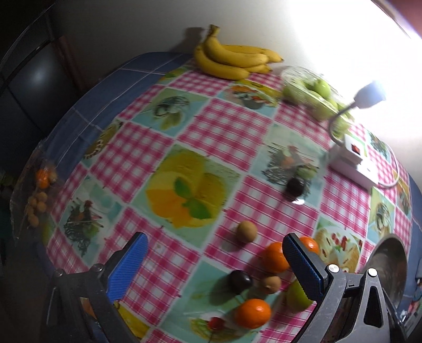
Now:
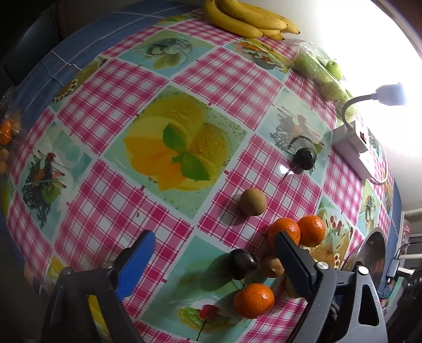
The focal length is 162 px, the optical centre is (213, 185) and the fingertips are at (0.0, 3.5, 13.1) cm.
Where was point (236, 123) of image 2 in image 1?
[230, 168]
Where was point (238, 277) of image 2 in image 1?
[237, 293]
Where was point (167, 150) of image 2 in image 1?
[178, 198]
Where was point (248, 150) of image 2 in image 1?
[242, 189]
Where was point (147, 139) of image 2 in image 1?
[163, 191]
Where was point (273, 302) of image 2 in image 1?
[270, 315]
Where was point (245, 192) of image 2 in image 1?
[240, 225]
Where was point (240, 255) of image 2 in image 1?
[236, 275]
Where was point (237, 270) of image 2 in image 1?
[235, 287]
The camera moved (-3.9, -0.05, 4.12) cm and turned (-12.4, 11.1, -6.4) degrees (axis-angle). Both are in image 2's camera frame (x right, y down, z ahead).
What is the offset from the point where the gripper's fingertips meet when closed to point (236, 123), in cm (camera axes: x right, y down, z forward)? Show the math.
In image 1: (230, 168)
Lens distortion: small
Corrected for the turn = (230, 168) rotated by (12.4, -11.1, 6.4) degrees = (202, 132)
Shift in x = 202 − 236 = -34 px
Pixels from centre = 202 − 213 = -11 px
Depth = (focal length × move right − pixels from centre × move ahead) ÷ shift = (162 × (-3.9) − (-11) × 4.12) ÷ (-34) = (-631.8 − (-45.32)) ÷ (-34) = -586.48 ÷ (-34) = 17.2 cm
Right of the camera ≈ 2.6 cm
Down from the camera ≈ -7.1 cm
From the fingertips = (right, down, depth) − fingertips = (2.6, -7.1, 17.2) − (0.0, 3.5, 13.1) = (2.6, -10.6, 4.1) cm
Between the fingers? no
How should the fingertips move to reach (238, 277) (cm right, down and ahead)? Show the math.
In image 1: (237, 293)
Lens distortion: large, but it has little effect on this depth
Corrected for the turn = (237, 293) rotated by (12.4, -11.1, 6.4) degrees = (196, 248)
Shift in x = 196 − 238 = -42 px
Pixels from centre = 196 − 213 = -17 px
Depth = (focal length × move right − pixels from centre × move ahead) ÷ shift = (162 × (-3.9) − (-17) × 4.12) ÷ (-42) = (-631.8 − (-70.04)) ÷ (-42) = -561.76 ÷ (-42) = 13.4 cm
Right of the camera ≈ 2.3 cm
Down from the camera ≈ 8.6 cm
From the fingertips = (right, down, depth) − fingertips = (2.3, 8.6, 13.4) − (0.0, 3.5, 13.1) = (2.3, 5.1, 0.3) cm
Between the fingers? no
